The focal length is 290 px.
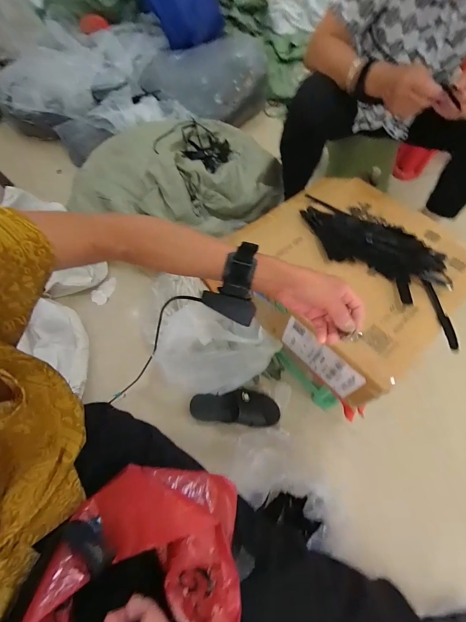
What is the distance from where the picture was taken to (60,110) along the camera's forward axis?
1.125 m

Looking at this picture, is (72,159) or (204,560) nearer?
(204,560)

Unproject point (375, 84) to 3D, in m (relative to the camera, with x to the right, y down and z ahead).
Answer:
(0.295, -0.467, 0.589)

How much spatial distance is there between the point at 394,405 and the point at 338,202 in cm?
53.3

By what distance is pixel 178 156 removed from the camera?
0.833m

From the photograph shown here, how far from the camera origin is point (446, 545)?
59.4 cm

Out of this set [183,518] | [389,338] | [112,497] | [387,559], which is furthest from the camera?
[387,559]

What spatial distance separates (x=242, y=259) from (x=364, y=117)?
75.4cm

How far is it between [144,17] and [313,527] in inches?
86.61

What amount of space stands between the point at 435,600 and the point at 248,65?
6.112 ft

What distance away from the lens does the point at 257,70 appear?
1.295m

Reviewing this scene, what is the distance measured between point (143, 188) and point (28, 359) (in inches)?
28.78

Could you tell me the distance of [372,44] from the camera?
682 mm

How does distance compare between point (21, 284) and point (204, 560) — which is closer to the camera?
point (21, 284)

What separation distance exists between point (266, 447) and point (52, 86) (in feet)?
5.229

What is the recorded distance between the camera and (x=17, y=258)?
0.221m

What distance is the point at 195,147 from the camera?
99.3 cm

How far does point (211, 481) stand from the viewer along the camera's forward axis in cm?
37.0

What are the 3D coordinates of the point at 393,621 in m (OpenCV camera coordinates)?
(0.249, 0.483, 0.444)

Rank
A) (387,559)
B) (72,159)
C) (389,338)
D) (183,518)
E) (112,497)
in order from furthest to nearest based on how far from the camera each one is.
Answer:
1. (72,159)
2. (387,559)
3. (389,338)
4. (112,497)
5. (183,518)

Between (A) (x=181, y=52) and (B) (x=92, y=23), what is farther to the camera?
(B) (x=92, y=23)

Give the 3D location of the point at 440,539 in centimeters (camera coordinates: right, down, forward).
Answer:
(43.6, 48.2, 60.0)

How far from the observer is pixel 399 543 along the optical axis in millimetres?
607
